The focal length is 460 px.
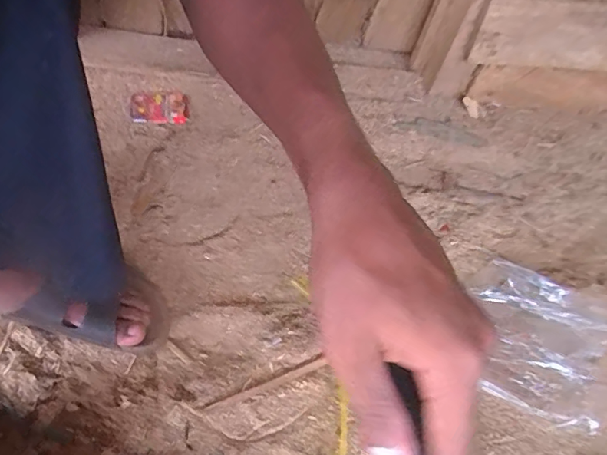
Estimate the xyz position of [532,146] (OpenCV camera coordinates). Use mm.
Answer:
(390, -141, 880)

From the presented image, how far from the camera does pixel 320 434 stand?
511mm

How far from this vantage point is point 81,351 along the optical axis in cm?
52.3

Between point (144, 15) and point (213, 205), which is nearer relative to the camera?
point (213, 205)

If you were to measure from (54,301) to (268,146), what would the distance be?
419mm

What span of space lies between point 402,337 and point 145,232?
20.41 inches

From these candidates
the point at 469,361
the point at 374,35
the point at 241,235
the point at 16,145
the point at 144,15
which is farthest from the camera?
the point at 374,35

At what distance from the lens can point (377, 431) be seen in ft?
0.70

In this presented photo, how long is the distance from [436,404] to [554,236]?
0.68m

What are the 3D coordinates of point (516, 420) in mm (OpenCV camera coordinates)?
(238, 221, 572)

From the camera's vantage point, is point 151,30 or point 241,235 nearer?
point 241,235

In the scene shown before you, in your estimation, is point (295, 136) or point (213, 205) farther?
point (213, 205)

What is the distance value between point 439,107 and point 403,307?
31.30 inches

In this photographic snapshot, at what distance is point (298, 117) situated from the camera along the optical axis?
24.8 cm

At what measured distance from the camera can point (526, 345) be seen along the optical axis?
63.7 cm

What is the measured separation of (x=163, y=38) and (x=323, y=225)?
75.6cm

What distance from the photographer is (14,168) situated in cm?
31.3

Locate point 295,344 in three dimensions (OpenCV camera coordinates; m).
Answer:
(-0.013, 0.142, 0.563)

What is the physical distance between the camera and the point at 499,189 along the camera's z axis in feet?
2.74

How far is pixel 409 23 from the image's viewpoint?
946 millimetres

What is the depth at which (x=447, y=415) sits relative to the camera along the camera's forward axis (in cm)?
20.1

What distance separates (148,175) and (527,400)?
0.58m

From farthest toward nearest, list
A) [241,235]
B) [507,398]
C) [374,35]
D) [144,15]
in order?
[374,35], [144,15], [241,235], [507,398]
